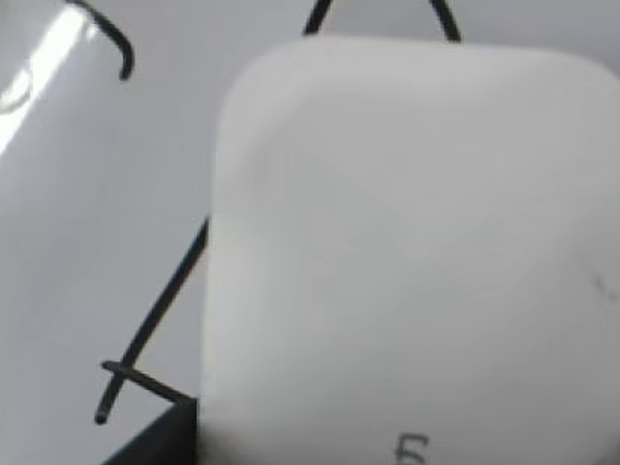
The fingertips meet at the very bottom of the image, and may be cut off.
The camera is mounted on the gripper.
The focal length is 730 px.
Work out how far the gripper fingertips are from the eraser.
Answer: 28 millimeters
